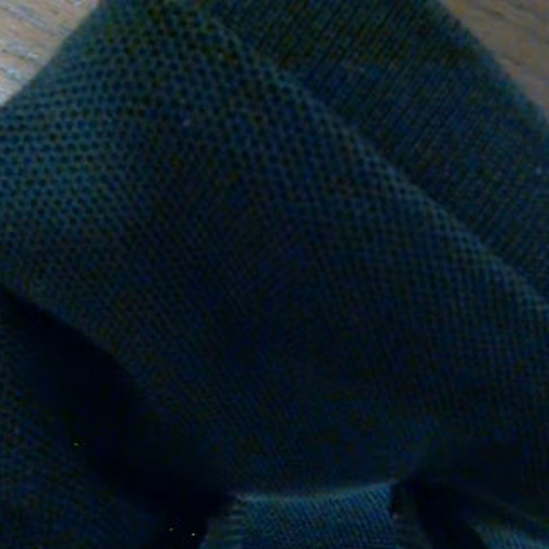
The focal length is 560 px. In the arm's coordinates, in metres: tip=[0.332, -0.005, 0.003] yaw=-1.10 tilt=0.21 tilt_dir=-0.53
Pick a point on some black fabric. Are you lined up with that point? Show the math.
Black fabric: at (374, 384)
Spot straight below the gripper: (301, 504)
Gap right in the picture ≈ 0.011 m
Gap up in the picture ≈ 0.024 m
Picture right, in the arm's axes = (cos(yaw), sin(yaw)) = (cos(-1.10), sin(-1.10)) = (0.454, -0.891)
Picture up, in the arm's axes = (-sin(yaw), cos(yaw)) = (0.891, 0.454)
Move = gap right × picture right + gap up × picture up = 0.011 × (0.454, -0.891) + 0.024 × (0.891, 0.454) = (0.026, 0.001) m
Goal = tip + move = (0.332, -0.005) + (0.026, 0.001) = (0.358, -0.004) m
Length of the move = √(0.026² + 0.001²) = 0.026 m
Lined up (within 0.02 m)? 0.026 ≥ 0.02, so no
